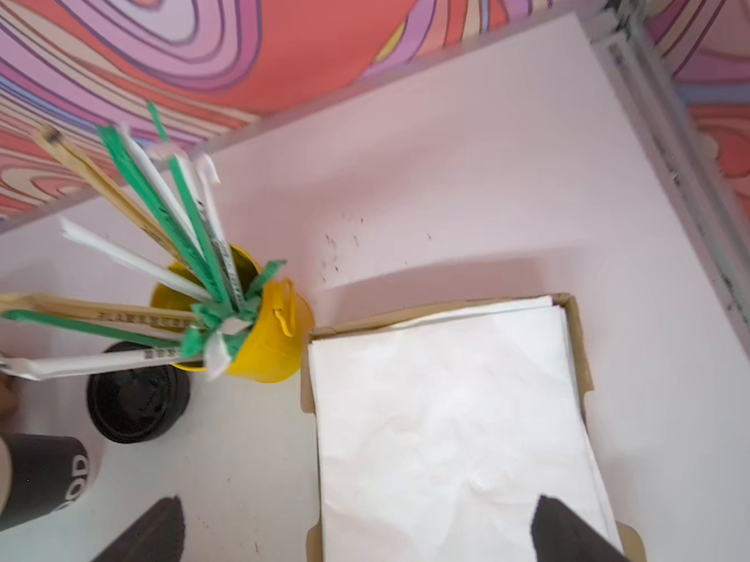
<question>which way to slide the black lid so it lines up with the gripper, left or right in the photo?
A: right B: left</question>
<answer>A</answer>
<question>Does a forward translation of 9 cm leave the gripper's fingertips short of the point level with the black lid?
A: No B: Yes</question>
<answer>B</answer>
